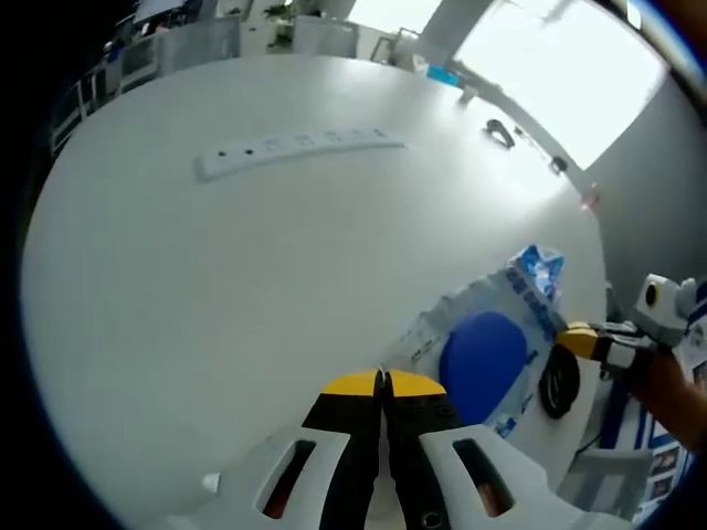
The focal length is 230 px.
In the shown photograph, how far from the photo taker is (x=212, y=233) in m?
0.16

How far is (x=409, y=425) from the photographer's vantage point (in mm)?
64

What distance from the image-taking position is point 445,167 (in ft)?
1.14

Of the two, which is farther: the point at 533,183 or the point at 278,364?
the point at 533,183

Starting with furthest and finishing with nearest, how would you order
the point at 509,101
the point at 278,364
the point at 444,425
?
the point at 509,101
the point at 278,364
the point at 444,425

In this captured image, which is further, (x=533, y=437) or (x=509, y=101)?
(x=509, y=101)

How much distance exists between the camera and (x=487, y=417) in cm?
14.0

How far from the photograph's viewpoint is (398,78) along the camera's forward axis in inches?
23.43

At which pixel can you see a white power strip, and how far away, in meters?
[298,149], 0.247 meters

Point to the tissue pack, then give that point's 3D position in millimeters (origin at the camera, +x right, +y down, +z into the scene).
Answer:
[538, 276], at (230, 8, 274)

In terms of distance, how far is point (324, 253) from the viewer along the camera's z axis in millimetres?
194

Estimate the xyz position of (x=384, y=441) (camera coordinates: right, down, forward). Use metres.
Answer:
(0.007, 0.120, 0.134)

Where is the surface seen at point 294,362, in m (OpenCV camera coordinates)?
(-0.056, 0.063, 0.146)

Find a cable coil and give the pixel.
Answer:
[558,381]

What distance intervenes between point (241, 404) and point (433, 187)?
12.70 inches

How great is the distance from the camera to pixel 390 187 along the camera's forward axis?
26.7cm

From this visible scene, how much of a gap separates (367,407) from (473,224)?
281 mm

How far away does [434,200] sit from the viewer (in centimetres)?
28.7

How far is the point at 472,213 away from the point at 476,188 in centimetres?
8.1

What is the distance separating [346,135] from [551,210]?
58.0 centimetres
